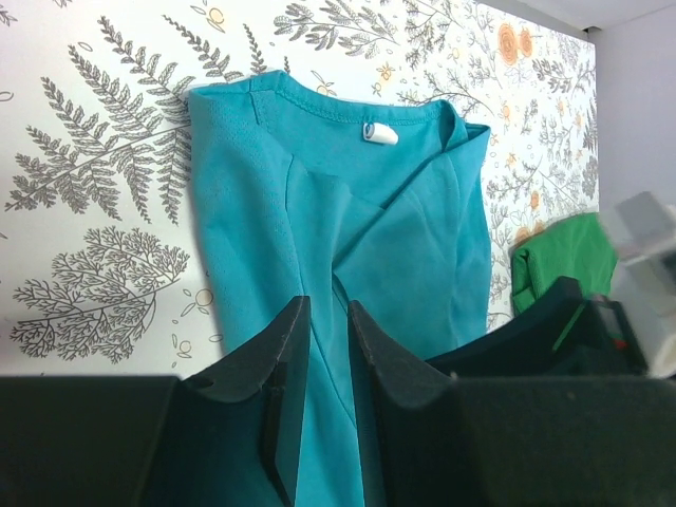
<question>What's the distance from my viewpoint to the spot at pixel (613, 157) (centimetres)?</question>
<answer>Around 59.8 cm</answer>
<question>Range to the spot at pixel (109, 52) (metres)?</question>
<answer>Around 0.178 m</answer>
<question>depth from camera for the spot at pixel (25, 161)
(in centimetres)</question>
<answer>Around 16.1 cm</answer>
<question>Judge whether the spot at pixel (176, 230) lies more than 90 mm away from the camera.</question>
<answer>Yes</answer>
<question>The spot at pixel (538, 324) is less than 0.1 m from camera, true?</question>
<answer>No</answer>
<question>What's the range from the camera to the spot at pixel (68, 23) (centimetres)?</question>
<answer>Around 16.8 cm</answer>
